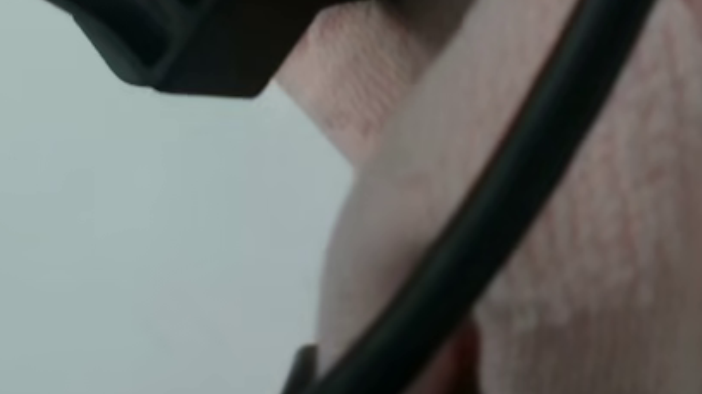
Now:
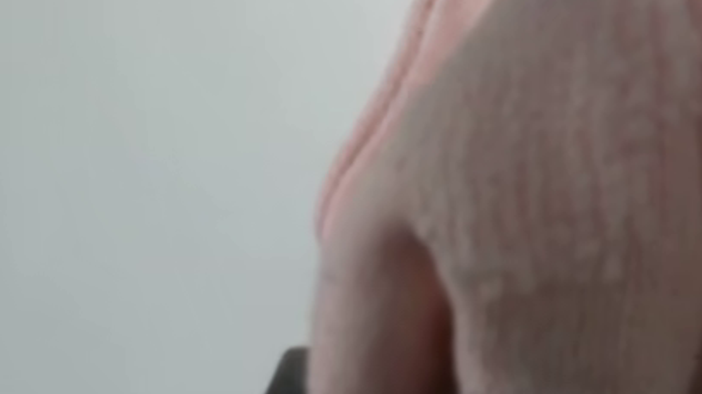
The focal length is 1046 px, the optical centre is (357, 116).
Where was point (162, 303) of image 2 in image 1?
[30, 59]
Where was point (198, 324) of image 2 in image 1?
[74, 79]
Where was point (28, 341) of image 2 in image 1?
out of view
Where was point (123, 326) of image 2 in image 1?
out of view
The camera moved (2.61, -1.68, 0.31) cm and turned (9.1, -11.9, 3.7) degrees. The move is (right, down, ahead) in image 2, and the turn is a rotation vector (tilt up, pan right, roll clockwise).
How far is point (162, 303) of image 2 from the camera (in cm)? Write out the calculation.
Same point in image 1: (30, 59)
Lens distortion: small
Without the rotation = (30, 59) rotated by (-9.1, 11.9, -3.7) degrees = (259, 239)
Disparity in x = 259 - 162 = 97 px
Pixels from centre = 259 - 357 = -98 px
Depth = (focal length × move right - pixels from centre × move ahead) / disparity = (1046 × 2.61 - (-98) × 0.31) / 97 = (2730.06 - (-30.38)) / 97 = 2760.44 / 97 = 28.5 cm
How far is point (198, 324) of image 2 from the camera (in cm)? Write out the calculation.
Same point in image 1: (74, 79)
Lens distortion: small
Without the rotation = (74, 79) rotated by (-9.1, 11.9, -3.7) degrees = (300, 256)
Disparity in x = 300 - 198 = 102 px
Pixels from centre = 300 - 357 = -57 px
Depth = (focal length × move right - pixels from centre × move ahead) / disparity = (1046 × 2.61 - (-57) × 0.31) / 102 = (2730.06 - (-17.67)) / 102 = 2747.73 / 102 = 26.9 cm
